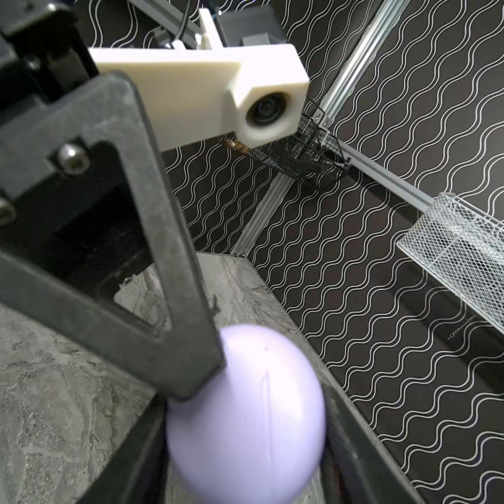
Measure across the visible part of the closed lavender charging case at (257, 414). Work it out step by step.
Actual size ≈ 4.6 cm
Edge pixels: (167, 414), (325, 414)
Size in pixels = 325 - 167 = 158 px
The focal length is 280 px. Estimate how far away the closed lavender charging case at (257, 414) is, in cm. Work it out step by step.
Distance from the camera = focal length * actual size / size in pixels = 280 * 4.6 / 158 = 8.2 cm
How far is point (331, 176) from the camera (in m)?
0.686
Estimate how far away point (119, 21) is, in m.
0.426
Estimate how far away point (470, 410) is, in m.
0.510
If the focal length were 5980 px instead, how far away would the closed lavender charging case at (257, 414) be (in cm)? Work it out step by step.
Distance from the camera = focal length * actual size / size in pixels = 5980 * 4.6 / 158 = 174.1 cm
